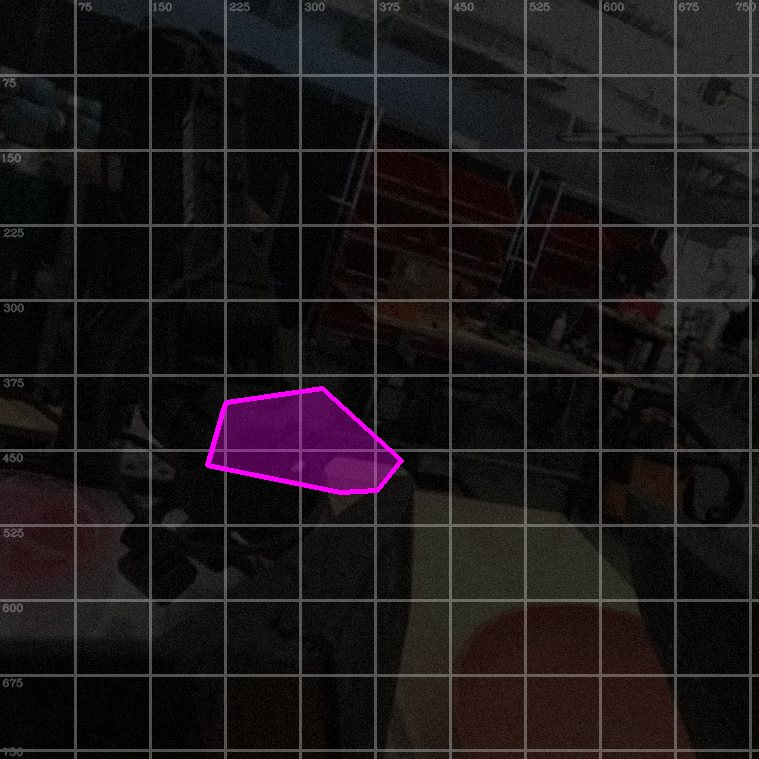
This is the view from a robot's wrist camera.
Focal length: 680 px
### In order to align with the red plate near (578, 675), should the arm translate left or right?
From the hand's current position, the red plate near (578, 675) is to the right.

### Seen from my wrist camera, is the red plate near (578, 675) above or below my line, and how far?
In the wrist camera image, the vertical offset of the red plate near (578, 675) from the gripper's pointing line is 0.175 m down.

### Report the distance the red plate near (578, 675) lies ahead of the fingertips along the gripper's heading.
The forward offset of the red plate near (578, 675) from the gripper's fingertips along the gripper's axis is 0.144 m.

